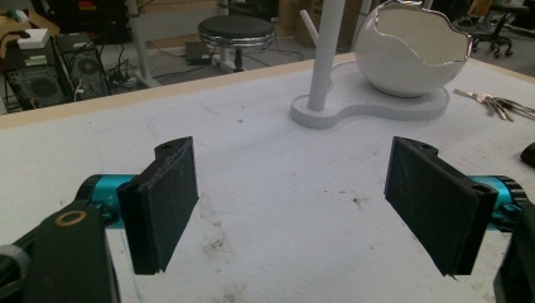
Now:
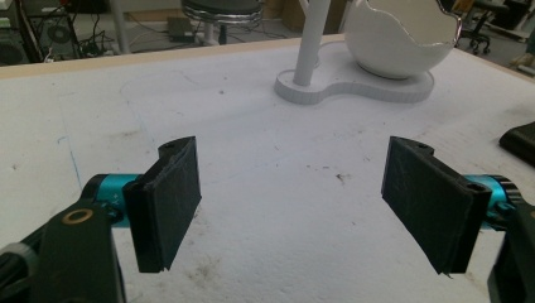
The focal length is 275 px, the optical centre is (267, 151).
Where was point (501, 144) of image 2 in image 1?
[523, 159]
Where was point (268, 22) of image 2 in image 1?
[281, 39]
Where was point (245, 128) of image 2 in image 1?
[263, 155]
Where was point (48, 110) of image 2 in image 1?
[86, 147]
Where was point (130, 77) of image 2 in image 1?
[156, 111]
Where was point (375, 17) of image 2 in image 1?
[384, 41]
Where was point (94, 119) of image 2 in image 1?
[126, 154]
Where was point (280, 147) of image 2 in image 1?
[298, 173]
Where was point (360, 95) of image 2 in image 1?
[374, 115]
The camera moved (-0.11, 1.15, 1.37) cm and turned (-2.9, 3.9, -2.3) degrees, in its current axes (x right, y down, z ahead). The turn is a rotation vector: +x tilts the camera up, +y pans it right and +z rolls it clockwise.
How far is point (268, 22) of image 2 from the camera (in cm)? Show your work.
Same point in image 1: (281, 39)
Lens distortion: small
With the camera's turn undone = (281, 39) rotated by (2.9, -3.9, 2.3) degrees = (267, 23)
Disparity in x = 267 - 268 = -1 px, too small to triangulate
Estimated depth ≈ 278.3 cm
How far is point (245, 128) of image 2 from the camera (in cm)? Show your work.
Same point in image 1: (263, 155)
Lens distortion: small
With the camera's turn undone = (263, 155) rotated by (2.9, -3.9, 2.3) degrees = (244, 141)
Disparity in y = 141 - 128 = 13 px
Pixels from centre = 141 - 151 = -10 px
Depth = (focal length · move down - pixels from centre · move ahead) / disparity = (275 · 1.15 - (-10) · 1.37) / 13 = (316.25 - (-13.7)) / 13 = 329.95 / 13 = 25.4 cm
